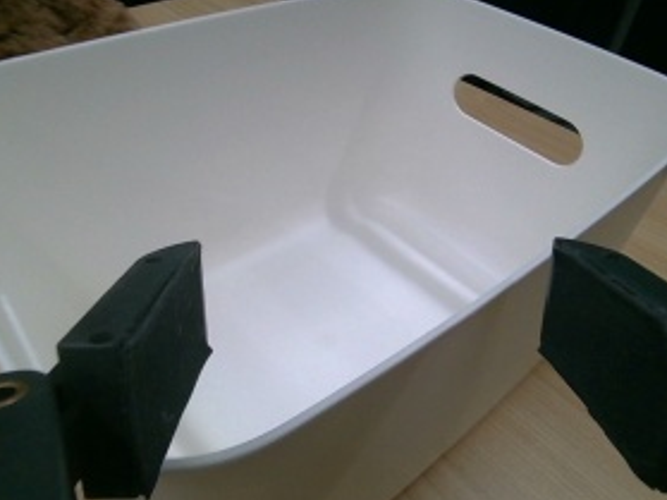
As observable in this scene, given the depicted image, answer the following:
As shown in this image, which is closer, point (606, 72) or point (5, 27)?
point (606, 72)

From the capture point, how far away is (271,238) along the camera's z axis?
1.091 feet

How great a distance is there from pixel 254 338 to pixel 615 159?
0.680ft

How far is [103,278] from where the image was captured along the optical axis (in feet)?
0.87

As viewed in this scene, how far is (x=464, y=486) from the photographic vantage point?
0.23 metres

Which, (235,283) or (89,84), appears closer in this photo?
(89,84)

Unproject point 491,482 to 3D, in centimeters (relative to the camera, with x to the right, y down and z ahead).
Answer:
(7.1, 10.5, 23.8)

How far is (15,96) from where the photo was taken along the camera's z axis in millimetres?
207

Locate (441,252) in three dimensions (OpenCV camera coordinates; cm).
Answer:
(6.9, 0.1, 33.2)

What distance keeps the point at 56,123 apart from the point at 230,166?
3.72 inches

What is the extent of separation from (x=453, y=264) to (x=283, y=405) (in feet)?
0.45

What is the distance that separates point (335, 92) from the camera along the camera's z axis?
0.32 metres

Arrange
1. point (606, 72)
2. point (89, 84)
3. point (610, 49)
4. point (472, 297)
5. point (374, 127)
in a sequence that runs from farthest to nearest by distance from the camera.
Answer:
point (610, 49) → point (374, 127) → point (472, 297) → point (606, 72) → point (89, 84)

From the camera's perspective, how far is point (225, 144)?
28.5 cm

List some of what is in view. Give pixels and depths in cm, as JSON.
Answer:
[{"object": "bin", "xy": [304, 190], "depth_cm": 33.7}]

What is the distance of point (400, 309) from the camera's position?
12.03 inches

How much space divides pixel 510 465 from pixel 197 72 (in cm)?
24.1

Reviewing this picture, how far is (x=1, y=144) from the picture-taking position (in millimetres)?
211
